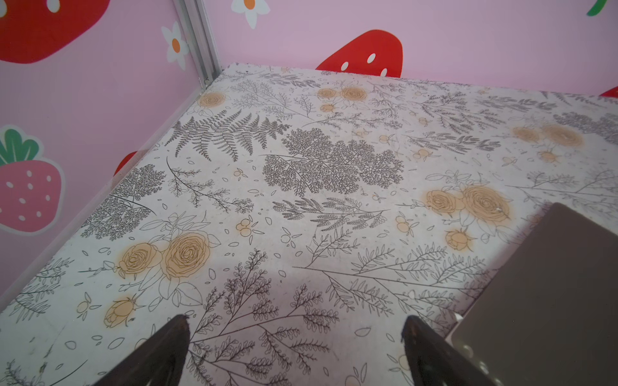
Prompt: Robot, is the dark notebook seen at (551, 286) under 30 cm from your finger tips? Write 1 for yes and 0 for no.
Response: 1

